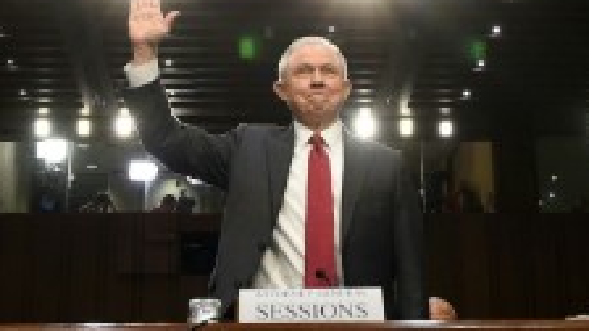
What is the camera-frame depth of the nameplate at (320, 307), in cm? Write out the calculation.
Edges: (237, 306), (384, 303)
True size across the view ~ 24.6 cm
Size in pixels = sqrt((384 - 237)**2 + (306 - 303)**2) = 147 px
Focal length ~ 1110 px
Depth = focal length * true size / size in pixels = 1110 * 24.6 / 147 = 185.8 cm
